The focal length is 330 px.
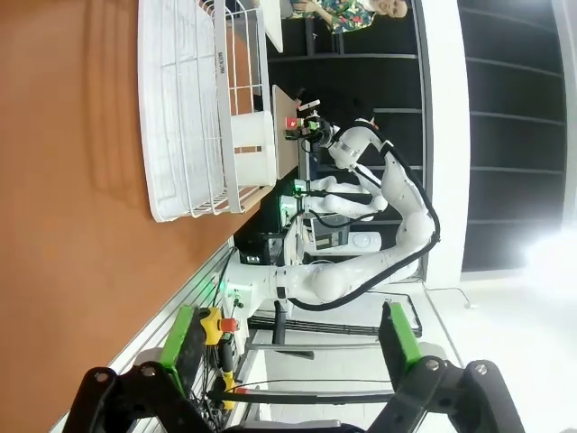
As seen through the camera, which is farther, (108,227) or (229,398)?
(229,398)

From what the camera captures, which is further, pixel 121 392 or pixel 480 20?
pixel 480 20

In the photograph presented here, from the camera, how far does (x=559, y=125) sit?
3788 mm

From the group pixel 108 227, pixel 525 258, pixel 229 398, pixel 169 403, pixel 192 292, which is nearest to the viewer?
pixel 169 403

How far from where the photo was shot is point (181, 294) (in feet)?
2.44

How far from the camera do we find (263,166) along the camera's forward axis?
0.67 meters

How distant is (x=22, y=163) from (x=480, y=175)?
5.12 meters

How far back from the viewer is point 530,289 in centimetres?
400.9

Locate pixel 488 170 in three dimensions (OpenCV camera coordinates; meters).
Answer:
(2.997, -0.762, 4.214)

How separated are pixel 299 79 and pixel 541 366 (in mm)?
5127

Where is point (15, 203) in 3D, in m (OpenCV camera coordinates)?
(-0.239, -0.016, 0.216)

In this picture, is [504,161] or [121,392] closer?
[121,392]

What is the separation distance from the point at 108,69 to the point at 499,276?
5655 millimetres

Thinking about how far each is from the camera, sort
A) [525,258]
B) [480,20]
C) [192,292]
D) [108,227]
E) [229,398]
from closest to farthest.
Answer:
[108,227] → [229,398] → [192,292] → [480,20] → [525,258]

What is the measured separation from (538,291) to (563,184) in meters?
1.82

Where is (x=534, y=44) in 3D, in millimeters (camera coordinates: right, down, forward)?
(3934, -2828, 3560)

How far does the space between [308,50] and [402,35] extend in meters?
1.50

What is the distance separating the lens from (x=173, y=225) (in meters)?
0.53

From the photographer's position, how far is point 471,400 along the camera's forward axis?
0.10 meters

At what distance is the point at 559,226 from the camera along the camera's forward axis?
4.15 meters

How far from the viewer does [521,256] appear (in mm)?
4406

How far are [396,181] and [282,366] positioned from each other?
2.73m

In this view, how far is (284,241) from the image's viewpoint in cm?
214.4
